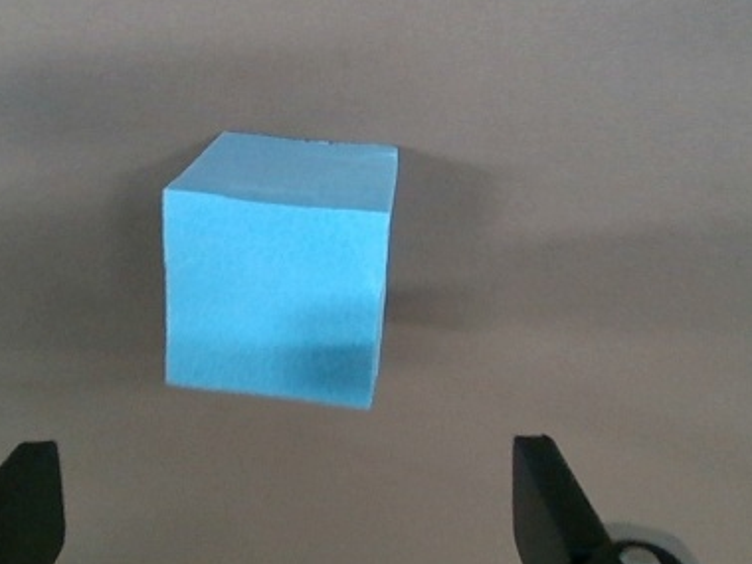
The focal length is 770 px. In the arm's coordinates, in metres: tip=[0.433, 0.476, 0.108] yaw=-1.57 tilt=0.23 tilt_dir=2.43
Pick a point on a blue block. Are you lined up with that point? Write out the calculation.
Blue block: pixel (280, 272)
Spot straight below the gripper: (318, 362)
Offset right in the picture: about -0.009 m
Offset up in the picture: about 0.024 m
Picture right, in the arm's axes = (cos(yaw), sin(yaw)) = (cos(-1.57), sin(-1.57)) = (0.001, -1.000)
Picture up, in the arm's axes = (-sin(yaw), cos(yaw)) = (1.000, 0.001)
Move = offset right * picture right + offset up * picture up = -0.009 * (0.001, -1.000) + 0.024 * (1.000, 0.001) = (0.024, 0.009) m
Goal = tip + move = (0.433, 0.476) + (0.024, 0.009) = (0.457, 0.485) m
Distance to move = sqrt(0.024^2 + 0.009^2) = 0.026 m
Lined up (within 0.02 m)? 0.026 >= 0.02, so no
